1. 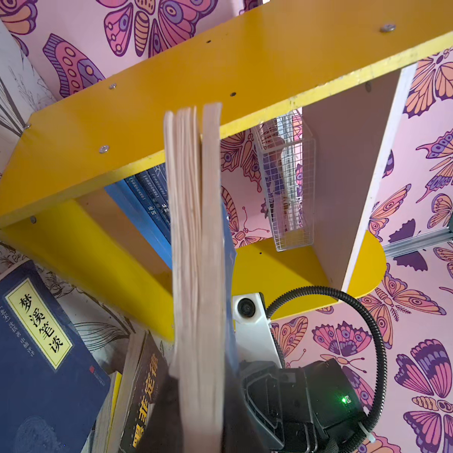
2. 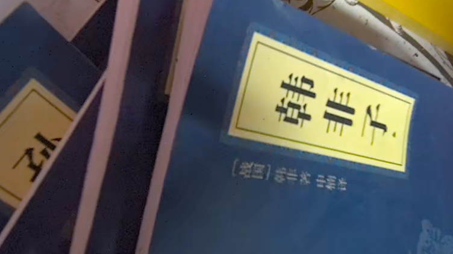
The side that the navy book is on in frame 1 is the left.
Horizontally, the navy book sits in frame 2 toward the right.
